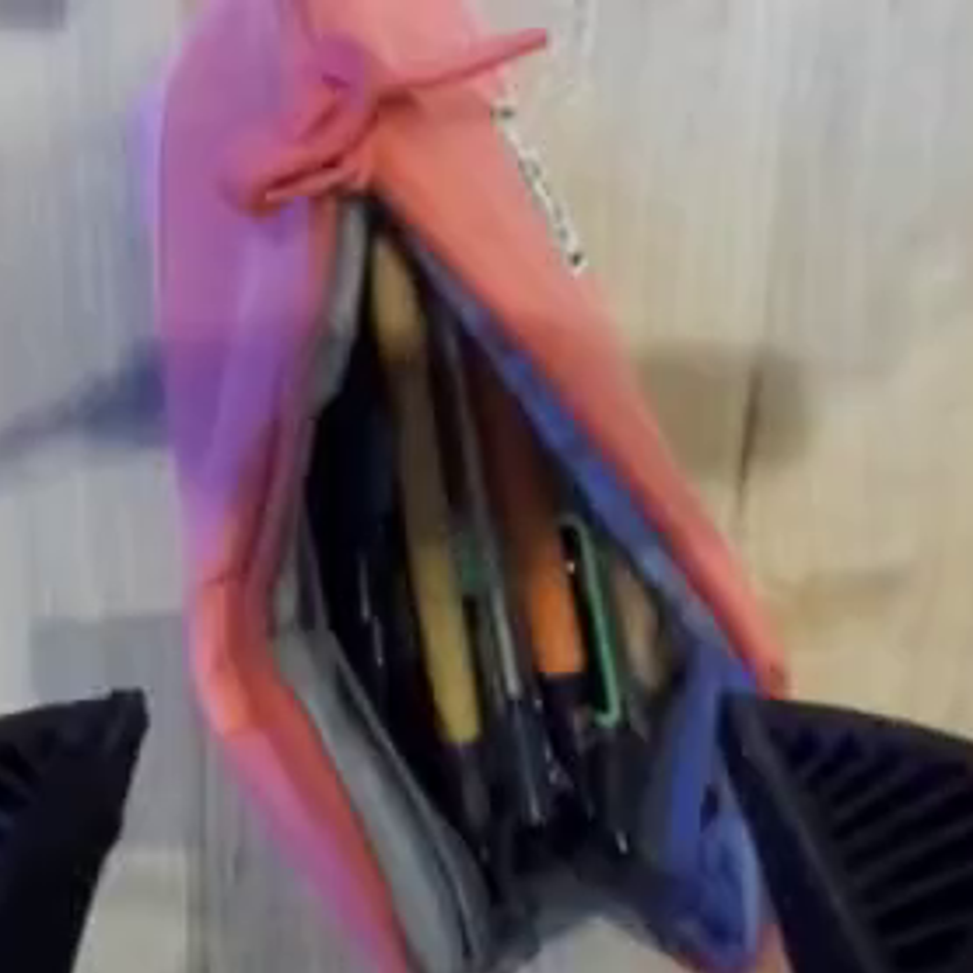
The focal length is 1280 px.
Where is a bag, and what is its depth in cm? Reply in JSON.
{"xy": [418, 439], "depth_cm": 27.1}
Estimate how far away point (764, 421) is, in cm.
31.0
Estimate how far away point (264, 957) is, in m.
0.338
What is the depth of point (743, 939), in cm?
26.3
